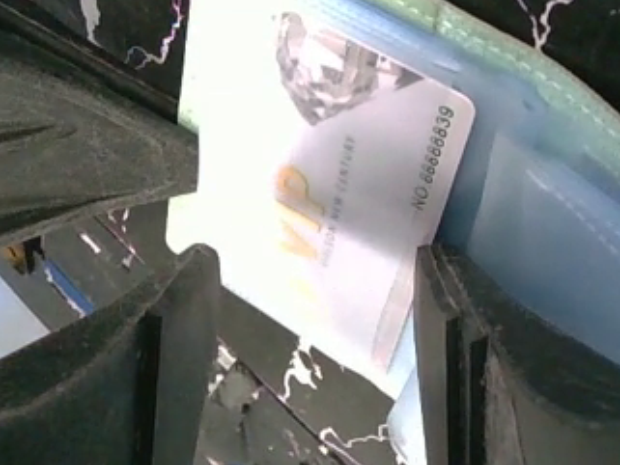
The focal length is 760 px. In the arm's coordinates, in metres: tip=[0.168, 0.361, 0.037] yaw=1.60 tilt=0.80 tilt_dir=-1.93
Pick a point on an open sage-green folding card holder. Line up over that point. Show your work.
Open sage-green folding card holder: pixel (607, 232)
Where the gripper would land: (350, 232)
Offset right in the picture ≈ 0.050 m
Offset up in the picture ≈ 0.028 m
Picture right, in the arm's axes = (cos(yaw), sin(yaw)) = (cos(1.60), sin(1.60)) = (-0.029, 1.000)
Picture up, in the arm's axes = (-sin(yaw), cos(yaw)) = (-1.000, -0.029)
Move = offset right * picture right + offset up * picture up = 0.050 * (-0.029, 1.000) + 0.028 * (-1.000, -0.029) = (-0.029, 0.049) m
Goal = tip + move = (0.168, 0.361) + (-0.029, 0.049) = (0.139, 0.410) m
Distance to move = sqrt((-0.029)^2 + 0.049^2) = 0.057 m
Lined up before moving (within 0.02 m)? 0.057 >= 0.02, so no
